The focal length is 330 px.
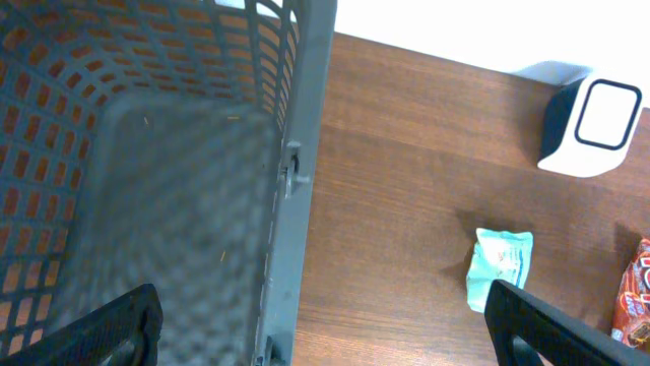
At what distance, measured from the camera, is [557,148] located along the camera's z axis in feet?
1.457

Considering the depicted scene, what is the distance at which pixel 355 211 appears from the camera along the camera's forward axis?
464 millimetres

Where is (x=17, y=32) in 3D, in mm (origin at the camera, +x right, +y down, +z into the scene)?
(-274, -135, 291)

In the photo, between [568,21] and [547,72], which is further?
[547,72]

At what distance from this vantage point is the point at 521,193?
1.597 feet

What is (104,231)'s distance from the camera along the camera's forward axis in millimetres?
413

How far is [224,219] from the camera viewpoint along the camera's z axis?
43.3 cm

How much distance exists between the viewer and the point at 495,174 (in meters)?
0.489

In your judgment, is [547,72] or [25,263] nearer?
[25,263]

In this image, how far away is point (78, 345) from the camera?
0.217ft

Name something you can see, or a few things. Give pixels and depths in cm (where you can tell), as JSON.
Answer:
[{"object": "basket", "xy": [153, 153], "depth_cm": 43.4}, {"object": "wrapper", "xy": [639, 290]}, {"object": "scanner", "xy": [594, 122], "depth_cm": 43.1}, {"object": "teal packet", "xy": [500, 266], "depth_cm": 43.6}]

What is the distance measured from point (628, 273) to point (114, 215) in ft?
2.339

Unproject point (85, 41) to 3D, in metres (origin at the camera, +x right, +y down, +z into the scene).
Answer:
(-0.245, -0.145, 0.332)

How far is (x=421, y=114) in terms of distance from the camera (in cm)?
49.6

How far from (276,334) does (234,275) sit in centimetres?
27.8

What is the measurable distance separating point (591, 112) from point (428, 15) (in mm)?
250

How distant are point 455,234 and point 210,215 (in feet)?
1.112

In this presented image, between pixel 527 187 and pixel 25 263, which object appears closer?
pixel 25 263
